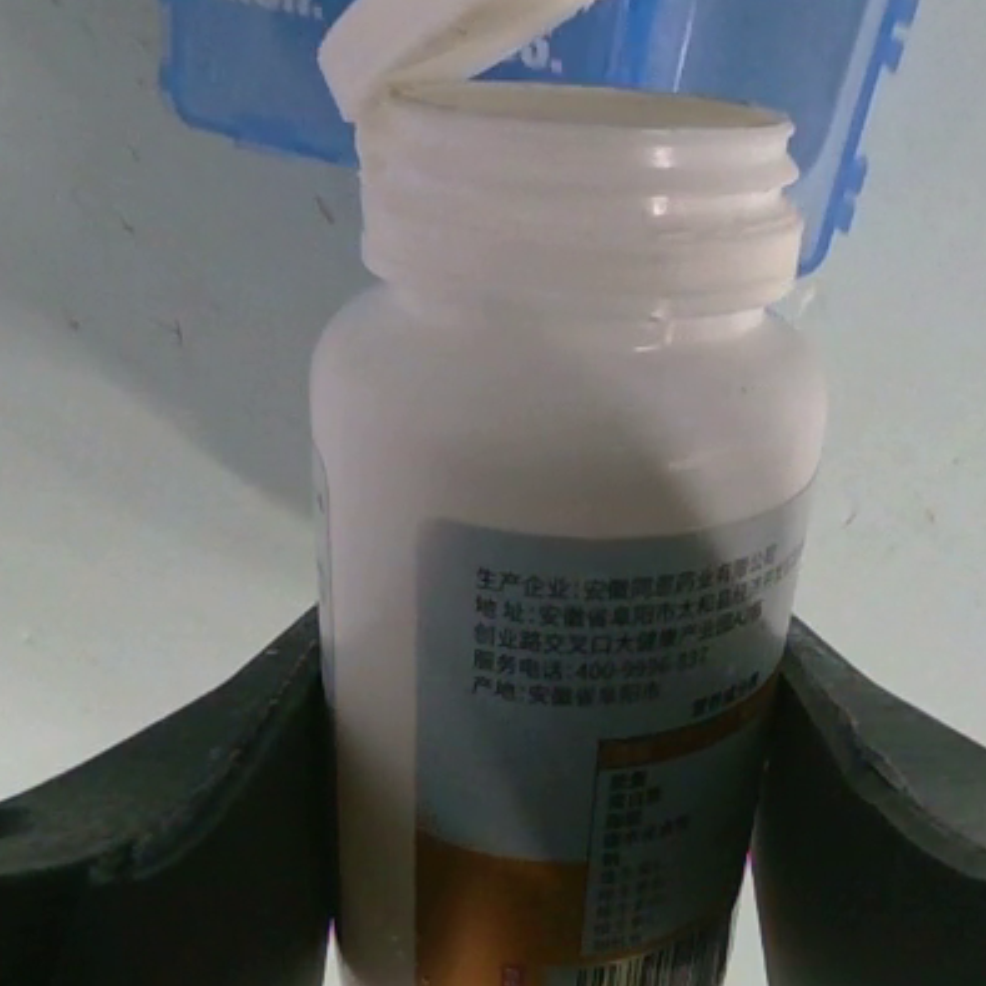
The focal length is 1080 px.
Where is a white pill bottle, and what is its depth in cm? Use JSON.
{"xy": [572, 393], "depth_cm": 8.5}
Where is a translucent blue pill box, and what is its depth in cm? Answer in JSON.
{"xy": [762, 13], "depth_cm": 13.2}
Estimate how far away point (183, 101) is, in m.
0.135
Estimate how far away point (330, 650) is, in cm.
10.7
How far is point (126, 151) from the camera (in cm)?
16.6
